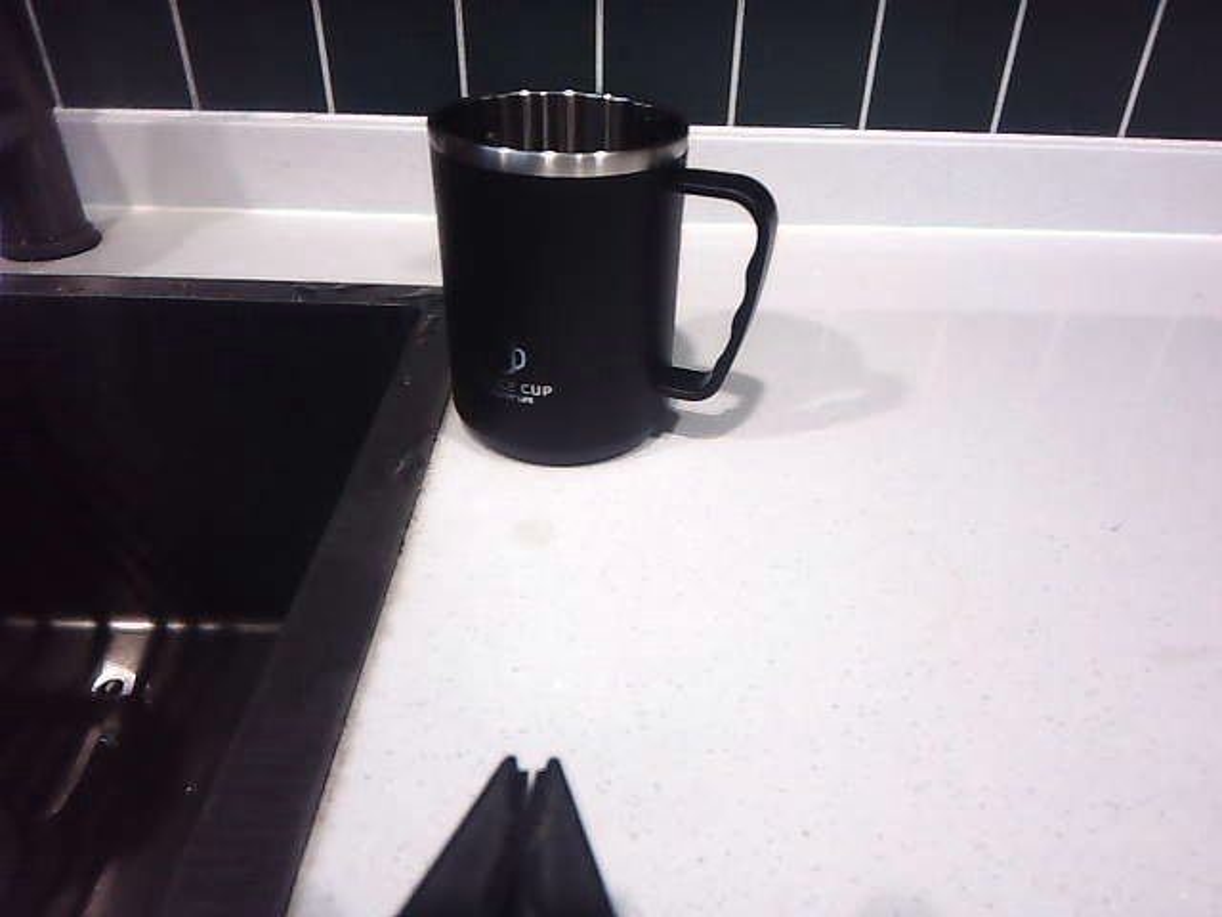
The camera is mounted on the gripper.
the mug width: 106 millimetres
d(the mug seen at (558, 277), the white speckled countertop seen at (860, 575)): 130 millimetres
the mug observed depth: 266 millimetres
